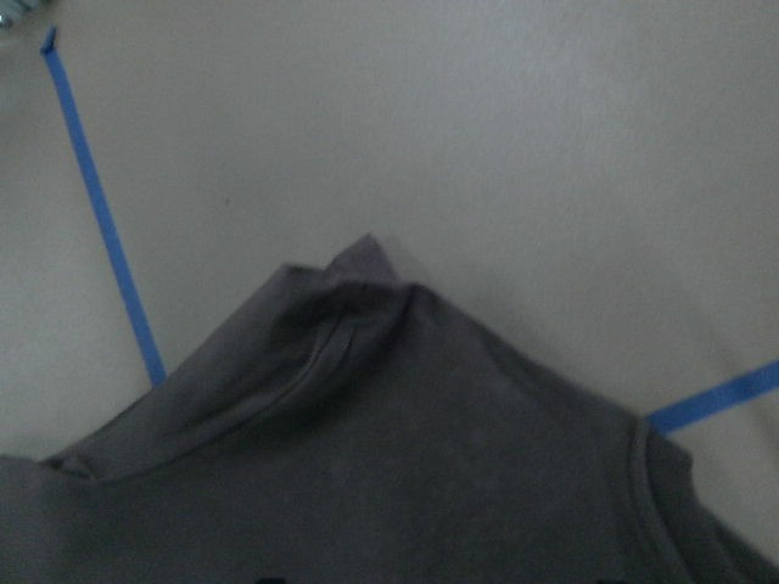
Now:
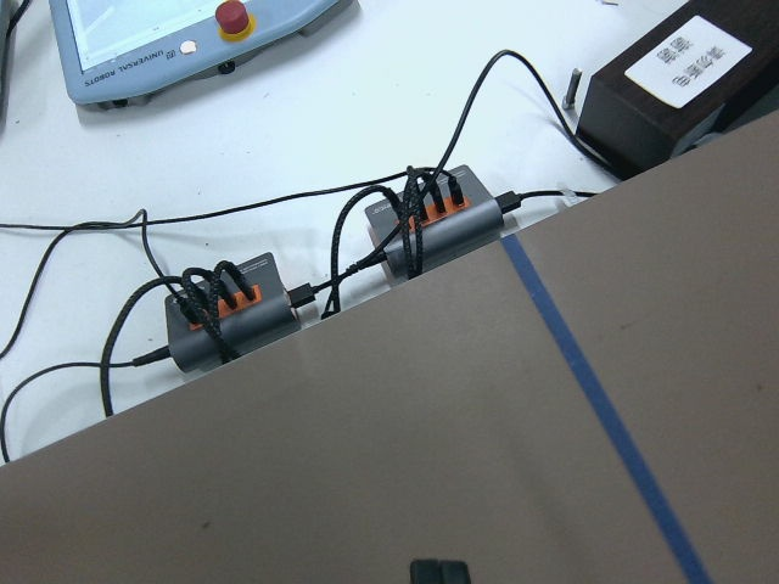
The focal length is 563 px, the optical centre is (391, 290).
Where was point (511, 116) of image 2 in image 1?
out of view
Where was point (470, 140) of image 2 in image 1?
out of view
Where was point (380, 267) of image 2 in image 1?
out of view
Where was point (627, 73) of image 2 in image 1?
out of view
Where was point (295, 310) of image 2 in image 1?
out of view
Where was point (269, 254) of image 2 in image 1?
out of view
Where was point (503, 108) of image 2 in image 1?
out of view
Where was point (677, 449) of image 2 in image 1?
out of view
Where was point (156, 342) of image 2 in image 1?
out of view
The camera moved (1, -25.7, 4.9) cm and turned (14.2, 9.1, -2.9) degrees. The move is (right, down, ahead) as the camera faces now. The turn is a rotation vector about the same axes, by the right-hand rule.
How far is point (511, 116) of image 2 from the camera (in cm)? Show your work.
Same point in image 1: out of view, so can't triangulate
Depth by eye ≈ 49.0 cm
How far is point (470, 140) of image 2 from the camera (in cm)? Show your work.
Same point in image 1: out of view, so can't triangulate
Depth by eye ≈ 48.5 cm
